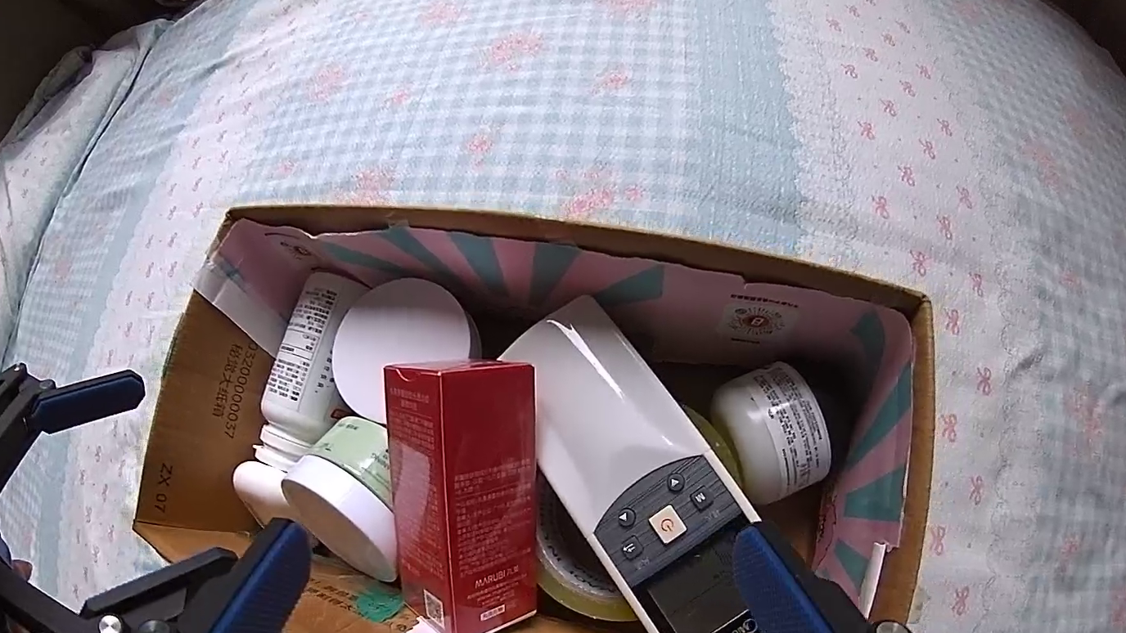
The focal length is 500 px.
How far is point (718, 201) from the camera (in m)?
0.249
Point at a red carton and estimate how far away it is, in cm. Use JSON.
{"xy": [466, 496], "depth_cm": 16.9}
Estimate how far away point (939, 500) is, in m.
0.182
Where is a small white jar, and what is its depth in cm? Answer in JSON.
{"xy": [772, 434], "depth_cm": 16.9}
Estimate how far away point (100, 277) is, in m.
0.401
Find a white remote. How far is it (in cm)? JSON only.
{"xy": [633, 479], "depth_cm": 17.2}
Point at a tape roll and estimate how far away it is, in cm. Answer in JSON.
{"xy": [576, 577], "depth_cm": 18.9}
